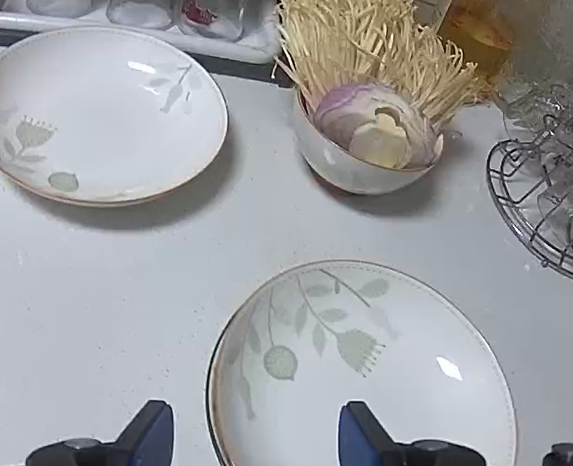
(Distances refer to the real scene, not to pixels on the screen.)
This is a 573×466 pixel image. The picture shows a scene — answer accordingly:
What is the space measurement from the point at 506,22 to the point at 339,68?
23.8cm

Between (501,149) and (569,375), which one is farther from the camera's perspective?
(501,149)

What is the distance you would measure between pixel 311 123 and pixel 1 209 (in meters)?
0.21

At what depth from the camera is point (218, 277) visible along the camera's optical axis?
1.317 ft

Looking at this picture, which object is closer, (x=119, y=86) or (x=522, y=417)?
(x=522, y=417)

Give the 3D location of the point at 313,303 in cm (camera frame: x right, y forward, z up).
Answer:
(1.7, 38.5, -4.3)

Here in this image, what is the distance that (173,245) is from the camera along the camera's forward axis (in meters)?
0.41

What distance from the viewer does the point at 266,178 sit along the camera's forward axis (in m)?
0.47

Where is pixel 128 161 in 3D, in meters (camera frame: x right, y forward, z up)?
(-0.112, 0.435, 0.052)

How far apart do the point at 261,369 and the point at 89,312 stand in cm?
10.8

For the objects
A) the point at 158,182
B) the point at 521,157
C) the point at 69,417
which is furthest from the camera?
the point at 521,157

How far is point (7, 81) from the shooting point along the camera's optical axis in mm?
420

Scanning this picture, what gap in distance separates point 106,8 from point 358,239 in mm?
308

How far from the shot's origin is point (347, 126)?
0.41m

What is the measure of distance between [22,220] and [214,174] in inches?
5.69

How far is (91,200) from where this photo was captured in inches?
14.54

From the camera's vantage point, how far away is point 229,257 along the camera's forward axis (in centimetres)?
41.5

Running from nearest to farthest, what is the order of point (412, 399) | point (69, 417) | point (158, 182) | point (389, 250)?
point (69, 417)
point (412, 399)
point (158, 182)
point (389, 250)

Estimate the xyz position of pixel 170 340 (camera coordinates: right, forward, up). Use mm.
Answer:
(-69, 362, -63)

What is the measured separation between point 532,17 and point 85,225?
1.527 ft

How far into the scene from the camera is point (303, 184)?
47.9 cm

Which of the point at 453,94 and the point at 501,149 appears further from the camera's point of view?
the point at 501,149

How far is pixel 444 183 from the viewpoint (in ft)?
1.76
